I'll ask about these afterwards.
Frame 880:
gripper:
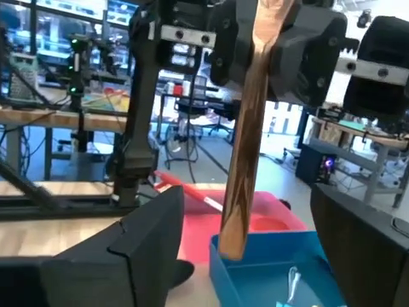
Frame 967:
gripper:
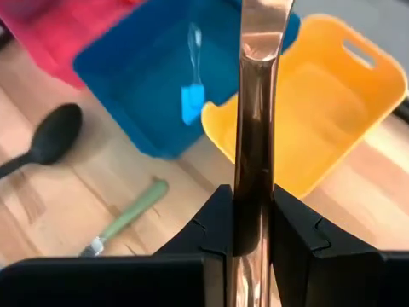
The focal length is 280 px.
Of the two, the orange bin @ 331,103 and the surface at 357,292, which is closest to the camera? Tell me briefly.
The closer one is the surface at 357,292.
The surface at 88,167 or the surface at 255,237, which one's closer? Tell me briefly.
The surface at 255,237 is closer to the camera.
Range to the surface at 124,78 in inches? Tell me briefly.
16.9 inches or so.
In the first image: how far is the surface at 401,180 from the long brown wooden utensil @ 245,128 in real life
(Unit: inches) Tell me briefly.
Looks like 146.9 inches.
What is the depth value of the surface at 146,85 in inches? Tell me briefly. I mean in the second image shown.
I'd say 16.6 inches.
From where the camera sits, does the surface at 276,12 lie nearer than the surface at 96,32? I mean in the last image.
yes
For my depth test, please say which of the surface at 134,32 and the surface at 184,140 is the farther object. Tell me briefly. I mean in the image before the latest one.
The surface at 184,140 is the more distant one.
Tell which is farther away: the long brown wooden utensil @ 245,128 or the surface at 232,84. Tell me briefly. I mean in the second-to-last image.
It would be the surface at 232,84.
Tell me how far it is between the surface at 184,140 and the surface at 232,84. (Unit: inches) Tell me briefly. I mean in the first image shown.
Best guess: 143.9 inches.
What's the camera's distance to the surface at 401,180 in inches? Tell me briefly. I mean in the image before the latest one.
It's 120.5 inches away.
